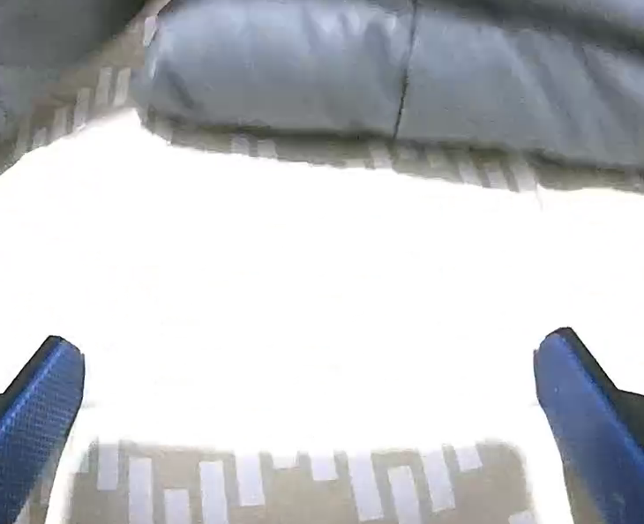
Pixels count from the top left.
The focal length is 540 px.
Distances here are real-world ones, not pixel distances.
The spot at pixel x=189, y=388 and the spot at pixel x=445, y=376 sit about 4.8cm from each other.
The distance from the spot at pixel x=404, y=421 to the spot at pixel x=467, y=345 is 1.9cm.
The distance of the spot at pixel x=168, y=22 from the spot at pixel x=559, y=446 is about 11.4cm.
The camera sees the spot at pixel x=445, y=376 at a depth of 9.9cm.
